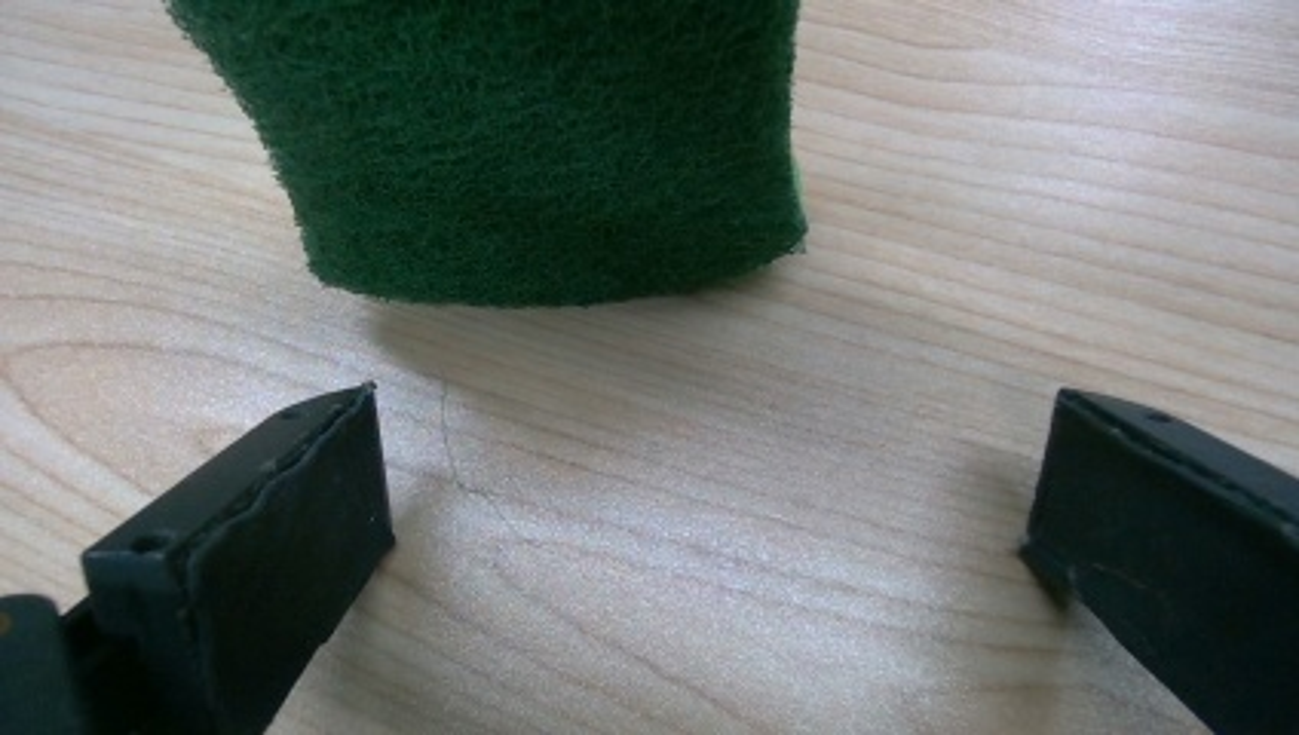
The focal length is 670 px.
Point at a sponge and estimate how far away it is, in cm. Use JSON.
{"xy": [528, 145], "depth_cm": 7.7}
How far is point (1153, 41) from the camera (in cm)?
14.1
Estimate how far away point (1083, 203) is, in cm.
12.1
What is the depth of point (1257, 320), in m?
0.110
